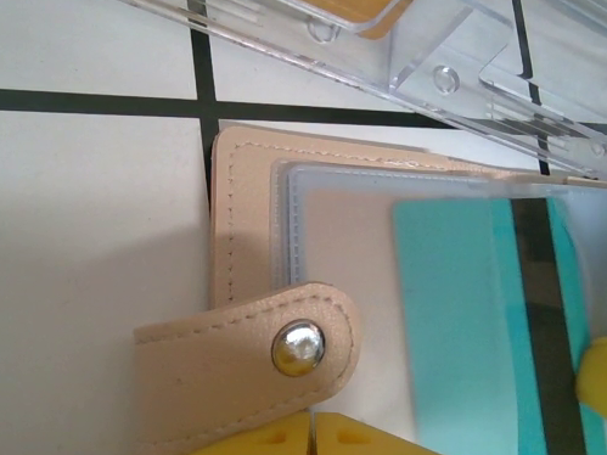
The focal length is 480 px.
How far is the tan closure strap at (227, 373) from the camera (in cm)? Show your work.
Physical size ~ 3.8 cm
Edge pixels: (136, 398), (359, 339)
Size in the image = sqrt((359 - 136)**2 + (398 - 339)**2) = 231 px
Depth = focal length * physical size / size in the image = 480 * 3.8 / 231 = 7.9 cm
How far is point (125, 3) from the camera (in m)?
0.10
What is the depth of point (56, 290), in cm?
8.4
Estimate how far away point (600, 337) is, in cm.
13.1
